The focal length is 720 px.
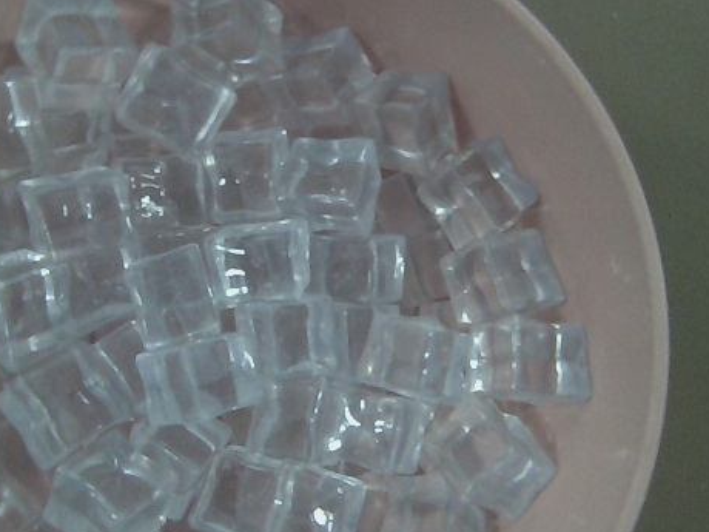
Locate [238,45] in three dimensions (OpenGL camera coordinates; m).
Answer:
(-0.034, 0.064, -0.206)

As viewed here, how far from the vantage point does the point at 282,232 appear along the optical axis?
0.21m

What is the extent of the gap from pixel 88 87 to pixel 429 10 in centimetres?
9.9

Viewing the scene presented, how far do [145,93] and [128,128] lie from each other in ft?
0.04

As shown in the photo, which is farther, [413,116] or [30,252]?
[413,116]

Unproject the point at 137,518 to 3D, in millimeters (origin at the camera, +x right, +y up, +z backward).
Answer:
(-60, -70, -199)

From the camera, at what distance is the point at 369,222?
0.22 m

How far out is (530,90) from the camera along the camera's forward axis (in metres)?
0.21

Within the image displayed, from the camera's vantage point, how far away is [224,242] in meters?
0.21

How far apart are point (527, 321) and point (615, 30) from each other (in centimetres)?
12.7

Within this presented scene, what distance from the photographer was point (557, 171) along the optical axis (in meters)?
0.21

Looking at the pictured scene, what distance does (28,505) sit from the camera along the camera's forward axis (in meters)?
0.20

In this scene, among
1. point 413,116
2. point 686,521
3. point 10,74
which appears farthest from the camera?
point 686,521

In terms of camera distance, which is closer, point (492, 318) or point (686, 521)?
point (492, 318)

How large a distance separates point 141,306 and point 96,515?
5.8 centimetres

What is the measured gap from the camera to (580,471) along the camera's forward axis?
0.660 feet

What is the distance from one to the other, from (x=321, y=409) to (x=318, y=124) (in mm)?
86

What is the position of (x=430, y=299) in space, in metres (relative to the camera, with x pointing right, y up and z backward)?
(0.024, -0.011, -0.225)

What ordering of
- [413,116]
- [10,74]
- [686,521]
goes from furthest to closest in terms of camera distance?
[686,521] → [413,116] → [10,74]

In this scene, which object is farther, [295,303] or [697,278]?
[697,278]

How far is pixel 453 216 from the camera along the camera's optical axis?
22.3 cm

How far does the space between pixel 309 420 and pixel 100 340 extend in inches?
2.51

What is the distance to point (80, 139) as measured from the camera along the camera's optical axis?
0.20 meters
